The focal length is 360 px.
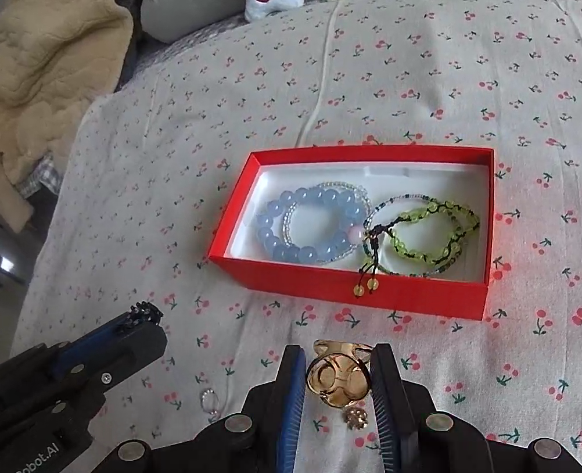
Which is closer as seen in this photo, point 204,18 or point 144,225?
point 144,225

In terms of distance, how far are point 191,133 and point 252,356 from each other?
1.014 ft

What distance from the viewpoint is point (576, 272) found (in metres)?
0.174

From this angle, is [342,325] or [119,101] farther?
[119,101]

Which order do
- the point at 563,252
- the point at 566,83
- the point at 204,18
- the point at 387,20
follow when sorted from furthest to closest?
the point at 204,18, the point at 387,20, the point at 566,83, the point at 563,252

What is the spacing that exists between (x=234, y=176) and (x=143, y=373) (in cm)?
20.2

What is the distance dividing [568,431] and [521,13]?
412 millimetres

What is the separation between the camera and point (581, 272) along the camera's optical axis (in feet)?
0.565

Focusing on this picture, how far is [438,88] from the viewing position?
11.65 inches

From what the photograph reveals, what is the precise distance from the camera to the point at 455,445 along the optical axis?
2.38 inches

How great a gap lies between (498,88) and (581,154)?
0.346 feet

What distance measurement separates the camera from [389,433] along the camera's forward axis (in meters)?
0.074

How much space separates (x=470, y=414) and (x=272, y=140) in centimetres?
29.7

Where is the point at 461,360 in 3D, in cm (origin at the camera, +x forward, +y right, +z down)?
(18.2, 9.8, 7.2)

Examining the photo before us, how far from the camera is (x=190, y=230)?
13.27 inches

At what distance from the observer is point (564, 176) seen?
8.04 inches

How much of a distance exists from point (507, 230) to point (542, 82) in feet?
0.592

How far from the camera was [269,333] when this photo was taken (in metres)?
0.249

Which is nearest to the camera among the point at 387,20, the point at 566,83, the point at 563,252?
the point at 563,252

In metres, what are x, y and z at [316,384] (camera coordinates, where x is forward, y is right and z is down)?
(0.124, 0.008, 0.055)

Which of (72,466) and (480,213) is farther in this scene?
(72,466)

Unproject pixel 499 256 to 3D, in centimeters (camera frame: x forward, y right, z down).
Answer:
(20.7, 13.7, 1.2)

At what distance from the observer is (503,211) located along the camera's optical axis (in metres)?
0.222
